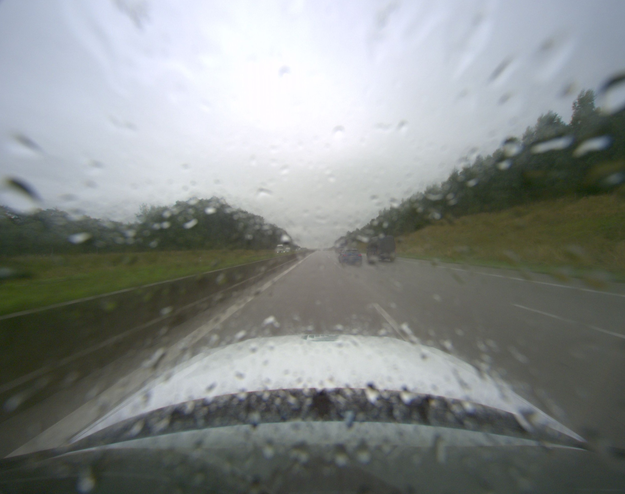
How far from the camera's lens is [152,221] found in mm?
57046

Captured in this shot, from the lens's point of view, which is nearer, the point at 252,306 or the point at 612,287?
the point at 252,306

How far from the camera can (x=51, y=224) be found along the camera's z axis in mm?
39092

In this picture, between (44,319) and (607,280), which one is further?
(607,280)

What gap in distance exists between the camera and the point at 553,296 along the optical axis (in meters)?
6.71

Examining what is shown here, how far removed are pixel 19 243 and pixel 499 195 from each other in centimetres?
6959

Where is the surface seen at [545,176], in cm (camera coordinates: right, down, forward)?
(3582, -1065, 3511)

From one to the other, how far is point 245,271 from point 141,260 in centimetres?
3461

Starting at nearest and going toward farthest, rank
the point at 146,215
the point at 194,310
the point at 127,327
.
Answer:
the point at 127,327 → the point at 194,310 → the point at 146,215

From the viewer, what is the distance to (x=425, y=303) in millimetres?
6163

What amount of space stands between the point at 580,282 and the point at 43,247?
52.9m

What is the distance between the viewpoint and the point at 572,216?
763 inches

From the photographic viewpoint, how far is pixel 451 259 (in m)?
22.2

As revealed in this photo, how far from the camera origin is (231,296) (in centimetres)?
762

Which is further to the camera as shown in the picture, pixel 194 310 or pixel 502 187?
pixel 502 187

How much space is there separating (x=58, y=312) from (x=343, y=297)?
597 centimetres

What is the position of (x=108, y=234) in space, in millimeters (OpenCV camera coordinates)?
(-37393, -2347, 43616)

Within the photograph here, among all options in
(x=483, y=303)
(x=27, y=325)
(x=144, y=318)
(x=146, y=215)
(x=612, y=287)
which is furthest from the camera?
(x=146, y=215)

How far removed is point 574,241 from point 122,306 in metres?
23.8

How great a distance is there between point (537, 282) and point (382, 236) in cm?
1349

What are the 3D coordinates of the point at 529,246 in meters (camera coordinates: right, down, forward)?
(17.45, -0.02, 18.45)

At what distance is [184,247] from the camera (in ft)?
211

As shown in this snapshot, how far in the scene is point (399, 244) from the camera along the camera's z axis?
21996 millimetres
